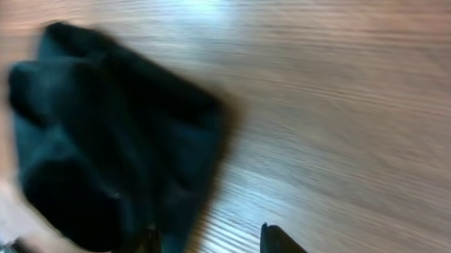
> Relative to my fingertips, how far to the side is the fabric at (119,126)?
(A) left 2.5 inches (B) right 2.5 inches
A
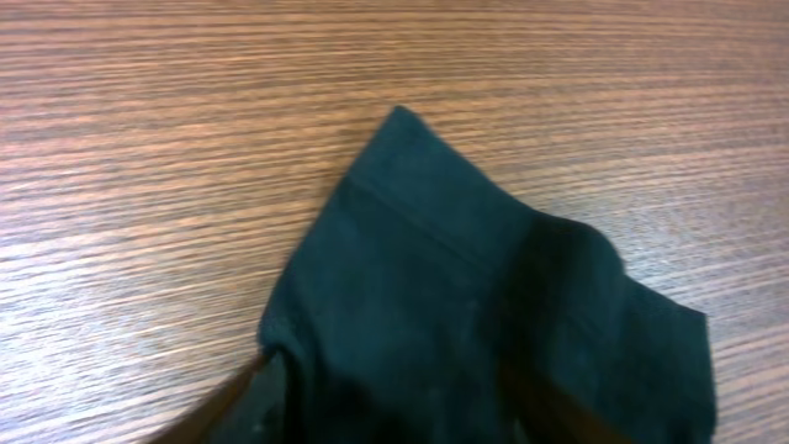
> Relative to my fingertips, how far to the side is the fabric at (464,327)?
right 0.8 inches
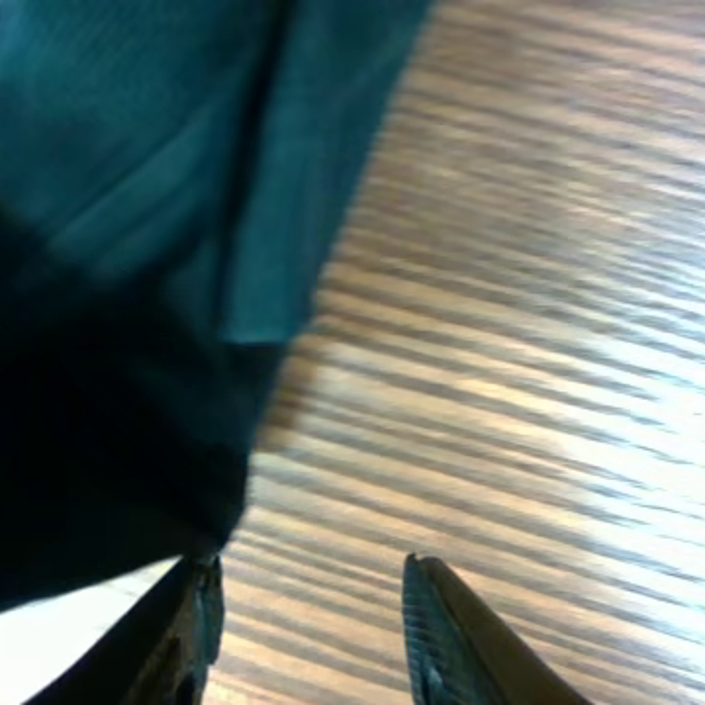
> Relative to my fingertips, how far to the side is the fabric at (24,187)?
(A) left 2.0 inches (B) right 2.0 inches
A
